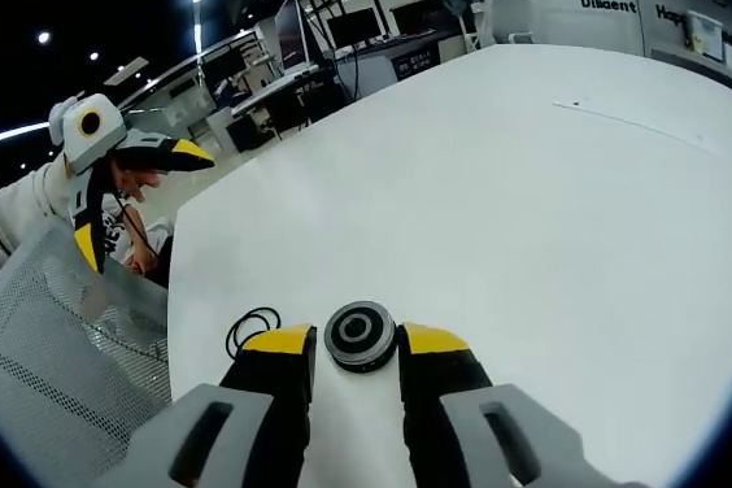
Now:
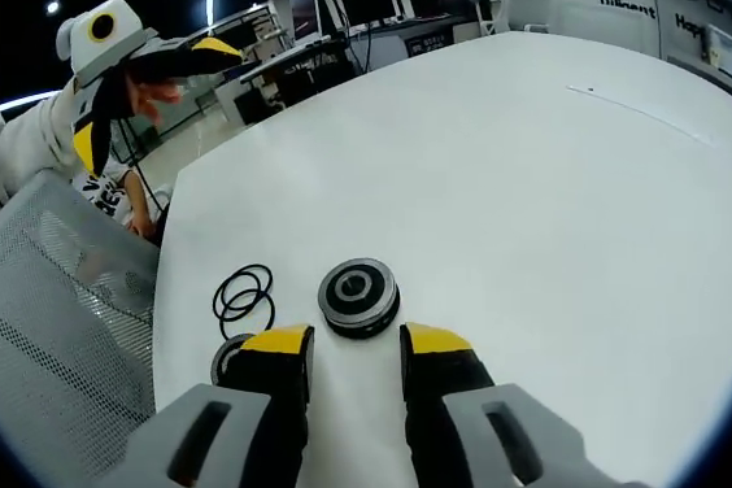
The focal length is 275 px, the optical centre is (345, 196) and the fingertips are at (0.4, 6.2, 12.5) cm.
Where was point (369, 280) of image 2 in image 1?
[369, 323]
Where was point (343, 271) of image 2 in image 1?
[346, 314]
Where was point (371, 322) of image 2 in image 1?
[373, 359]
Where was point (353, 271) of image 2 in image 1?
[355, 314]
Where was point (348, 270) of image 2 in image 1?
[350, 313]
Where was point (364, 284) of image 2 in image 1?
[365, 326]
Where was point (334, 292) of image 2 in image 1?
[338, 333]
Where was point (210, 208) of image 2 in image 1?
[214, 248]
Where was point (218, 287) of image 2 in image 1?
[230, 329]
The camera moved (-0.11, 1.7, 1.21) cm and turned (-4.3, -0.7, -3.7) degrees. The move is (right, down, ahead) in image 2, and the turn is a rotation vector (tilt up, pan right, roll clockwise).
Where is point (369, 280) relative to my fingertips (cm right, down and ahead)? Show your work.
Same point in image 1: (369, 323)
Lens distortion: too large to triangulate
Depth ≈ 13.2 cm
Right of the camera ≈ 1.2 cm
Down from the camera ≈ 4.2 cm
From the fingertips = (right, down, depth) − fingertips = (1.2, 4.2, 13.2) − (0.4, 6.2, 12.5) = (0.8, -2.0, 0.7) cm
Between the fingers? no
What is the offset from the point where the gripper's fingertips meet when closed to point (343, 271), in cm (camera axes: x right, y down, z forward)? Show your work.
Same point in image 1: (346, 314)
Lens distortion: too large to triangulate
Depth ≈ 14.4 cm
Right of the camera = (x − centre x) × depth / focal length = (343 − 345) × 14.4 / 275 = -0.1 cm
Down from the camera = (y − centre y) × depth / focal length = (271 − 196) × 14.4 / 275 = 3.9 cm
From the fingertips = (right, down, depth) − fingertips = (-0.1, 3.9, 14.4) − (0.4, 6.2, 12.5) = (-0.5, -2.3, 1.9) cm
Between the fingers? no
